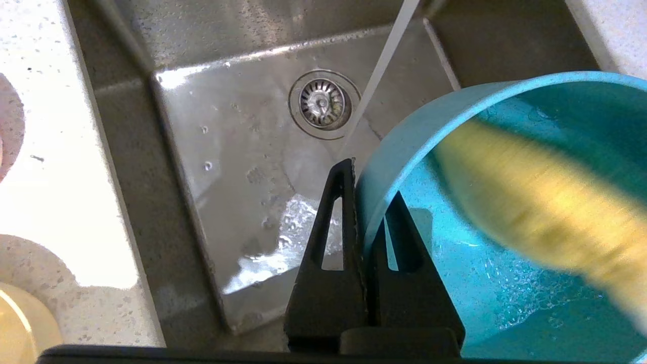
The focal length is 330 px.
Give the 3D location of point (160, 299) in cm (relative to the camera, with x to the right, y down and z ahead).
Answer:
(-11.9, 8.2, 23.4)

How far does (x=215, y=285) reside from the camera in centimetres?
41.6

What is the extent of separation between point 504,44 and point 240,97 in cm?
37.6

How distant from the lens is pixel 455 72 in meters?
0.55

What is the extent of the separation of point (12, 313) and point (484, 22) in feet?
1.88

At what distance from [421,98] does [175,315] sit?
46.4cm

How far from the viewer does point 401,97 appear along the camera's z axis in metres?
0.54

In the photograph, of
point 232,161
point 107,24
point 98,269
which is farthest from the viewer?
point 232,161

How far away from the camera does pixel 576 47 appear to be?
1.247 ft

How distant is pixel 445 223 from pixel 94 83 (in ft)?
0.88

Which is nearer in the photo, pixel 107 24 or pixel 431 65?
pixel 107 24

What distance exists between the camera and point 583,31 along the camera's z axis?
0.37 meters

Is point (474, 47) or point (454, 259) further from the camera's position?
point (474, 47)

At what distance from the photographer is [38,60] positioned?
0.763 feet

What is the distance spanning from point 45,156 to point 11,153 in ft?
0.06

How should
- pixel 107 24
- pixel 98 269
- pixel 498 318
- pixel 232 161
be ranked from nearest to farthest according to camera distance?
pixel 498 318 < pixel 98 269 < pixel 107 24 < pixel 232 161

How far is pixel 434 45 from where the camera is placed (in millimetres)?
557

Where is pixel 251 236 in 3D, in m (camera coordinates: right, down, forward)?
(-0.100, 0.069, 0.440)

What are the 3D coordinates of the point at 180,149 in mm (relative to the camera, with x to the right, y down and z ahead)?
(-198, -47, 445)

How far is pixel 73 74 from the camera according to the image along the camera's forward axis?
0.24 metres

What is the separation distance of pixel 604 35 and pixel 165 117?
0.54 m

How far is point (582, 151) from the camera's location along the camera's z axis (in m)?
0.13

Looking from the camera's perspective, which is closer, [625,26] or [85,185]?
[85,185]
